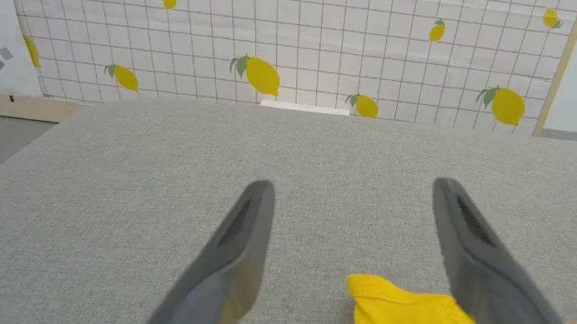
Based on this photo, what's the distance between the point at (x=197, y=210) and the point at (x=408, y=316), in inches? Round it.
7 in.
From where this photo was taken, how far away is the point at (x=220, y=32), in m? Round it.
0.94 m.
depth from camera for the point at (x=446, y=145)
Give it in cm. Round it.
40 cm.
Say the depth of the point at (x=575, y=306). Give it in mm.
230 mm.
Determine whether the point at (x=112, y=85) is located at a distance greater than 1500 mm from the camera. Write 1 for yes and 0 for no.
0
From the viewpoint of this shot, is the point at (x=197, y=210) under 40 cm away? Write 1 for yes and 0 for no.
1
